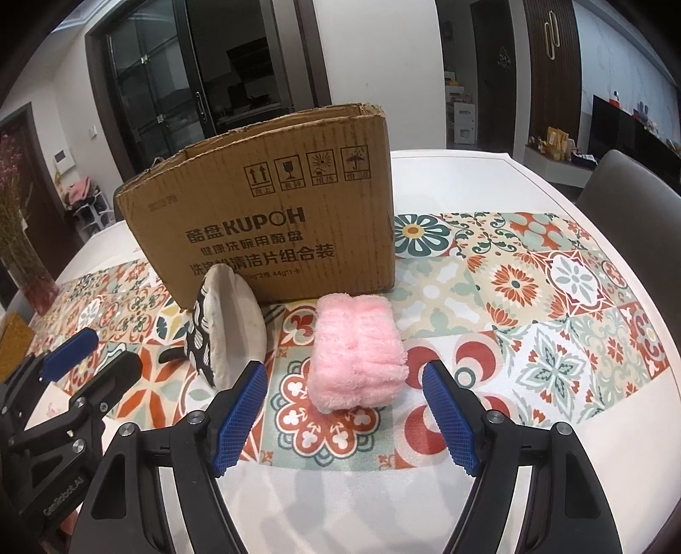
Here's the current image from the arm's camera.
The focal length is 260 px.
The range from the camera to pixel <507, 104> is 1802 mm.
Looking through the camera, the mitt at <230, 328> is about 177 mm away.
The depth at the fluffy pink cloth at <357, 356> is 139 mm.
From where the picture was taken, pixel <224, 236> is about 189 mm away.
From the viewpoint of this photo, pixel <356, 232> is 189 mm away.
